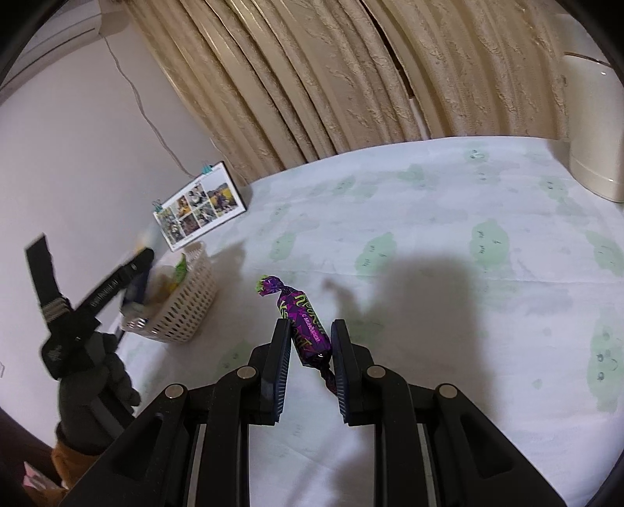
> I'd like the distance from the camera to the spot at pixel <298, 365>.
1) 0.103 metres
2) 0.192 metres
3) 0.055 metres
2) 0.192 metres
> Say the depth of the spot at pixel <490, 328>.
1) 0.133 metres
2) 0.033 metres
3) 0.017 metres
4) 0.066 metres
1) 0.133 metres
> How far is the spot at pixel <310, 73> from where the picture was taken?
1) 0.650 metres
2) 0.454 metres
1) 0.650 metres
> Please report the distance between the lens and the spot at pixel <320, 335>.
1) 0.077 metres
2) 0.113 metres
2) 0.113 metres
